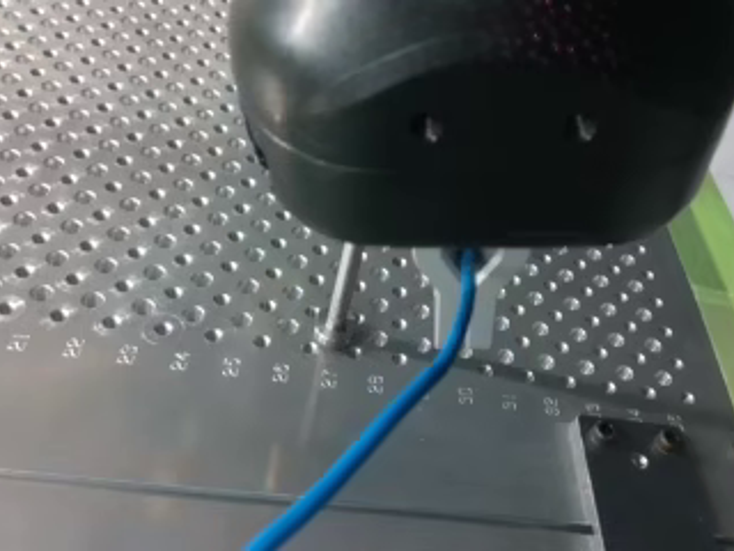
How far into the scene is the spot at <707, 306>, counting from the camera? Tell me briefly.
It's about 37 cm away.
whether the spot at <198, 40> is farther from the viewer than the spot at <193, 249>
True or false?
True
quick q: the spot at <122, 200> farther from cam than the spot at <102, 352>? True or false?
True
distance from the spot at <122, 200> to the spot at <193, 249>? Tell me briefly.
Somewhere around 4 cm.
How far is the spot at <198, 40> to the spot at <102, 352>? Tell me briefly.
It's about 24 cm.
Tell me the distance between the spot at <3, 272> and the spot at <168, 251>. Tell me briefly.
They're about 7 cm apart.
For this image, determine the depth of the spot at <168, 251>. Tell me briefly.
About 32 cm.
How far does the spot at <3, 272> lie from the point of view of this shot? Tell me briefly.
Somewhere near 30 cm.
